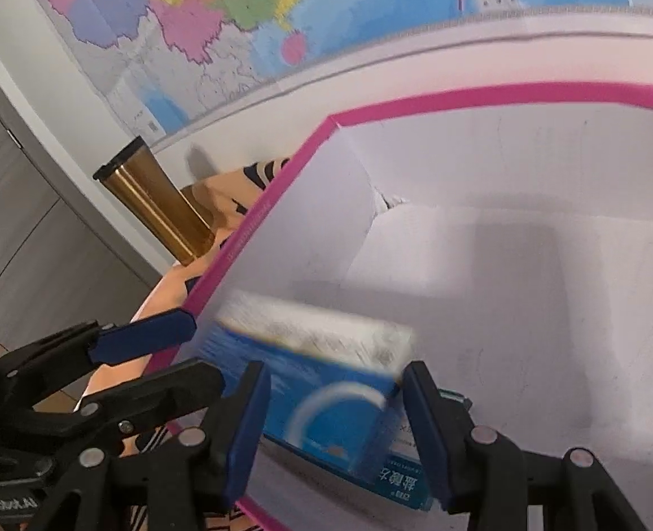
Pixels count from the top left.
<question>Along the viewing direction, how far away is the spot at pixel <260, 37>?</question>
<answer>around 0.278 metres</answer>
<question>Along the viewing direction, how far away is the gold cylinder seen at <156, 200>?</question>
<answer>around 0.422 metres</answer>
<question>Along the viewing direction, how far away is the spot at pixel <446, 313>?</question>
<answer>around 0.216 metres</answer>
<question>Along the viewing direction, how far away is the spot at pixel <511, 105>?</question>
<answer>around 0.171 metres</answer>
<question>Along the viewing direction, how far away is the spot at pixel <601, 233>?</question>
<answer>around 0.182 metres</answer>
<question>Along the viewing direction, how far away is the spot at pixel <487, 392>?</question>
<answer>around 0.169 metres</answer>
